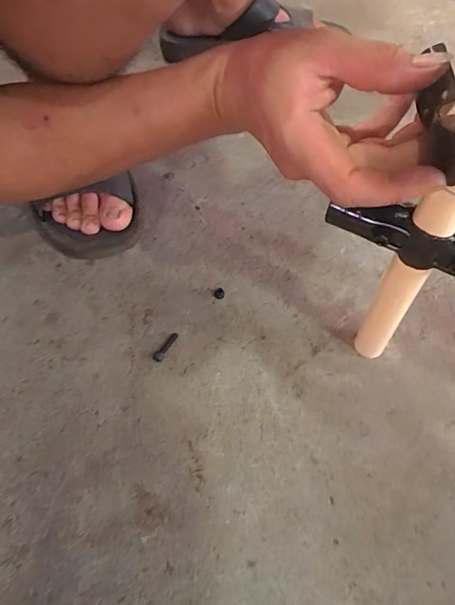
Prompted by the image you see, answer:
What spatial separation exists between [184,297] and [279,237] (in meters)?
0.12

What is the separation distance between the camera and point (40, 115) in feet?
0.98

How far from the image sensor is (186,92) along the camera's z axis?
281 millimetres

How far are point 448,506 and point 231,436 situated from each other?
0.18 metres

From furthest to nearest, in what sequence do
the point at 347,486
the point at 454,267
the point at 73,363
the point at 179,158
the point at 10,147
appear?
the point at 179,158 > the point at 73,363 > the point at 347,486 > the point at 10,147 > the point at 454,267

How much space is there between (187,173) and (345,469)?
1.210ft

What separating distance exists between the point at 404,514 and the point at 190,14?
64.7 cm

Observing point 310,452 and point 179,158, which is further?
point 179,158

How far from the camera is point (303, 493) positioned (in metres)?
0.35

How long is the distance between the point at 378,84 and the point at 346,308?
0.775 ft

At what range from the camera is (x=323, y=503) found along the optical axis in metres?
0.34

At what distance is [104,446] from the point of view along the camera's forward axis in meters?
0.37

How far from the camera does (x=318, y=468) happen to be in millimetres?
356

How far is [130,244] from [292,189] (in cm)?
20.0

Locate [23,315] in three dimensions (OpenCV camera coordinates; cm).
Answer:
(-19.6, 1.3, 42.9)

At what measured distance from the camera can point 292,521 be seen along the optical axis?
340 mm

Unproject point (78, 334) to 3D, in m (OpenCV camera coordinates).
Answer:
(-0.141, 0.030, 0.418)

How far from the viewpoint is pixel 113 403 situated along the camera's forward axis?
1.270 feet

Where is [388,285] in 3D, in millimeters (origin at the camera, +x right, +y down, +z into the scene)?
(119, -13, 312)

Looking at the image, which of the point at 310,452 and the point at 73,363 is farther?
the point at 73,363

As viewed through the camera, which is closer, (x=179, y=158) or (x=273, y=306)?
(x=273, y=306)

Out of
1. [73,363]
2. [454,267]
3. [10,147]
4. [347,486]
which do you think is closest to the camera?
[454,267]

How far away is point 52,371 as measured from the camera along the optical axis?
0.40 m
